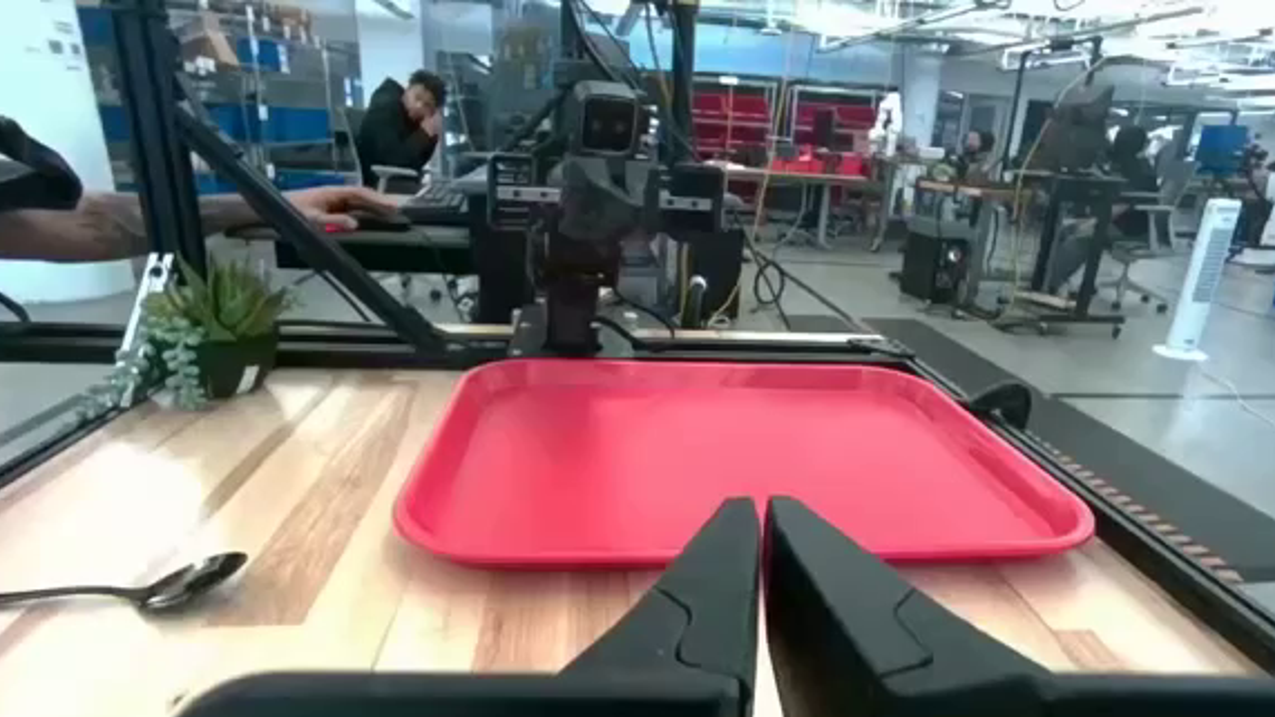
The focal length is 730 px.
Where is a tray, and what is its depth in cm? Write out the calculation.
Position in the image: (586, 456)
Opposite edges: (418, 463), (1030, 463)
Size in pixels = 1030 - 418 = 612 px
Physical size ~ 43.4 cm
Depth = focal length * physical size / size in pixels = 730 * 43.4 / 612 = 51.8 cm
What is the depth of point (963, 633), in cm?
6.6
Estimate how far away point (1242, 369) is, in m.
3.98
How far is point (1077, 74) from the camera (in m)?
4.71
